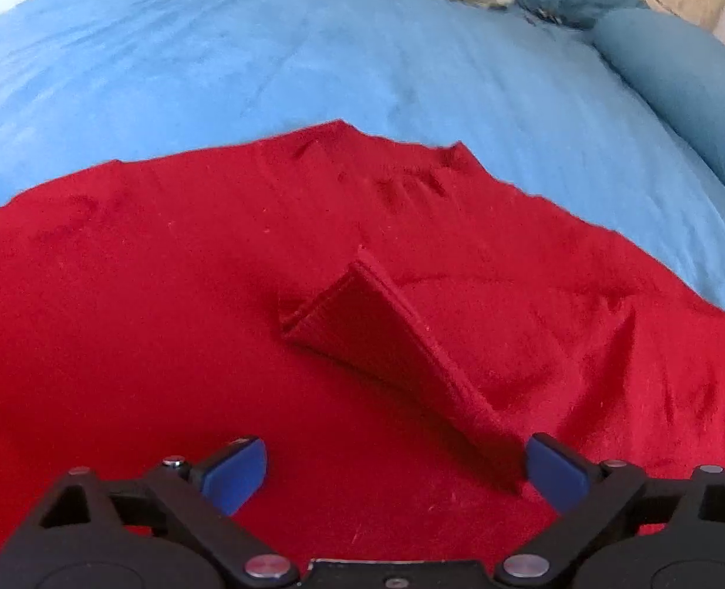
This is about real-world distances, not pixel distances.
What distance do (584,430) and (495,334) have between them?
0.189 feet

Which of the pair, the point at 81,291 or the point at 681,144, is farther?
the point at 681,144

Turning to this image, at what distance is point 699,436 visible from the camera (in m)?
0.168

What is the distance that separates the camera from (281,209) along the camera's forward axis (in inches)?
8.22

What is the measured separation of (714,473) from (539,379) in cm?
9.9

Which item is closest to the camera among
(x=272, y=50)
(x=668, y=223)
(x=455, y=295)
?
(x=455, y=295)

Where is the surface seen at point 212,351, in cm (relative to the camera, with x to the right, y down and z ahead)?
(-5.6, 2.0, 15.3)

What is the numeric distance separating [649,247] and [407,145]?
0.197 meters

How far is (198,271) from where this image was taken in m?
0.173

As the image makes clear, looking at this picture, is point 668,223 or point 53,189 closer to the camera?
point 53,189

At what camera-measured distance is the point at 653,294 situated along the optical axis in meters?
0.230

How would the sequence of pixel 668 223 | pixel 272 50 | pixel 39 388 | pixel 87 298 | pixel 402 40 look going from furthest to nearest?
pixel 402 40 > pixel 272 50 > pixel 668 223 > pixel 87 298 > pixel 39 388

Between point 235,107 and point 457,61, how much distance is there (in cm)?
29.7

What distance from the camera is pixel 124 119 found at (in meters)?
0.248

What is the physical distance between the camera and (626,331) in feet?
0.657

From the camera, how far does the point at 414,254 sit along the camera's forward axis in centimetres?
20.6

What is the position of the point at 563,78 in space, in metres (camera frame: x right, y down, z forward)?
(0.284, -0.326, 0.529)

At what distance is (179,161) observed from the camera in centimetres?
22.2

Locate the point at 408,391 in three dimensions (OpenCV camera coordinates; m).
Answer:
(0.016, 0.035, 0.151)

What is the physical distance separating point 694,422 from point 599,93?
0.550 metres

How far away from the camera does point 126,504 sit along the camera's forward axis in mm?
79

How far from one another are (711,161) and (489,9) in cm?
59.0
